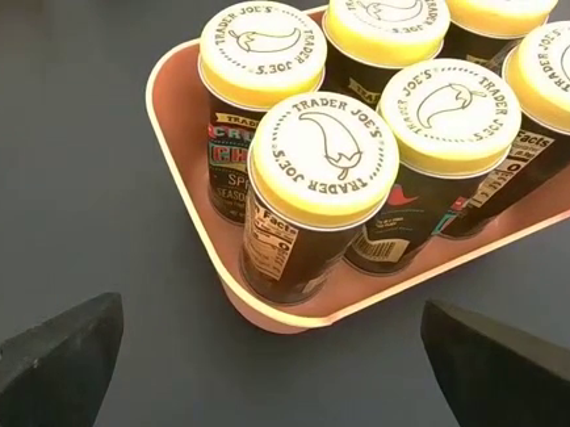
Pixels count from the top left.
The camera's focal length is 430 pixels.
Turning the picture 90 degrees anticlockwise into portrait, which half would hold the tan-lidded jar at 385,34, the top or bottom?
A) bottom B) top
B)

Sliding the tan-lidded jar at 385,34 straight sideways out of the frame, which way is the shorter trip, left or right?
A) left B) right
B)

